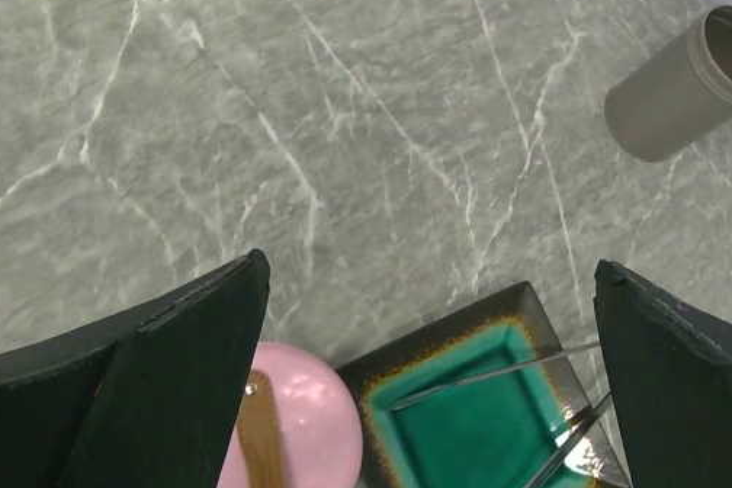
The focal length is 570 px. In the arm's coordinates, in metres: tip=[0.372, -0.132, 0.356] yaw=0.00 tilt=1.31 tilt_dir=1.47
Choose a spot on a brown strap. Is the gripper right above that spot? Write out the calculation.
Brown strap: pixel (259, 430)
Going straight down, the gripper lands at: (323, 360)
Gap right in the picture ≈ -0.029 m
Gap up in the picture ≈ -0.036 m
Picture right, in the arm's axes = (cos(yaw), sin(yaw)) = (cos(0.00), sin(0.00)) = (1.000, 0.000)
Picture up, in the arm's axes = (-sin(yaw), cos(yaw)) = (0.000, 1.000)
Move = gap right × picture right + gap up × picture up = -0.029 × (1.000, 0.000) + (-0.036) × (0.000, 1.000) = (-0.029, -0.036) m
New position = tip + move = (0.372, -0.132) + (-0.029, -0.036) = (0.343, -0.168) m
Length of the move = √((-0.029)² + (-0.036)²) = 0.046 m
Lined up (within 0.02 m)? 0.046 ≥ 0.02, so no
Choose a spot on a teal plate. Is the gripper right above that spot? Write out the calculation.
Teal plate: pixel (446, 456)
Going straight down, the gripper lands at: (323, 360)
Gap right in the picture ≈ 0.126 m
Gap up in the picture ≈ -0.049 m
Picture right, in the arm's axes = (cos(yaw), sin(yaw)) = (cos(0.00), sin(0.00)) = (1.000, 0.000)
Picture up, in the arm's axes = (-sin(yaw), cos(yaw)) = (0.000, 1.000)
Move = gap right × picture right + gap up × picture up = 0.126 × (1.000, 0.000) + (-0.049) × (0.000, 1.000) = (0.126, -0.049) m
New position = tip + move = (0.372, -0.132) + (0.126, -0.049) = (0.498, -0.181) m
Length of the move = √(0.126² + (-0.049)²) = 0.135 m
Lined up (within 0.02 m)? 0.135 ≥ 0.02, so no
